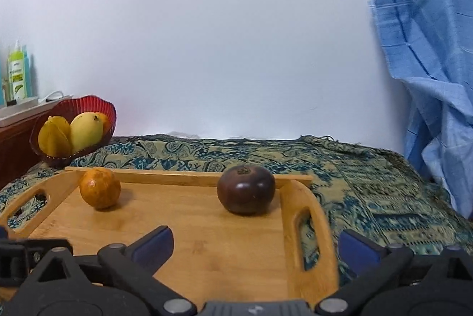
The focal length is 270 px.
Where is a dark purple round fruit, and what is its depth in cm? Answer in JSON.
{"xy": [245, 189], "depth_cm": 28.2}
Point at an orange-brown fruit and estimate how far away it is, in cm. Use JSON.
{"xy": [99, 185], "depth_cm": 27.2}
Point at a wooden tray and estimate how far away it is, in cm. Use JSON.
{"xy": [225, 257], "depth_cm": 23.5}
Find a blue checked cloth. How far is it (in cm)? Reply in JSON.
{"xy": [458, 39], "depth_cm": 42.6}
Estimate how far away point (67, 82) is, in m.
0.659
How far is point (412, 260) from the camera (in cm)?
7.8
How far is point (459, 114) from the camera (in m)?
0.426
